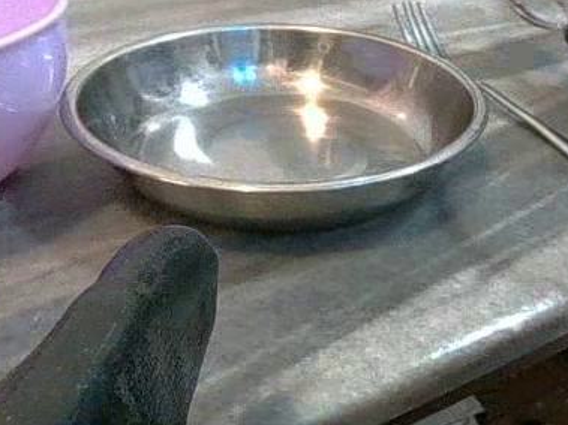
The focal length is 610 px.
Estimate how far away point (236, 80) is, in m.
0.270
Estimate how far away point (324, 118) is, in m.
0.266
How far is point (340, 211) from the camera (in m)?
0.195
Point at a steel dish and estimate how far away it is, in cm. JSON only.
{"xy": [273, 117], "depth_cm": 26.4}
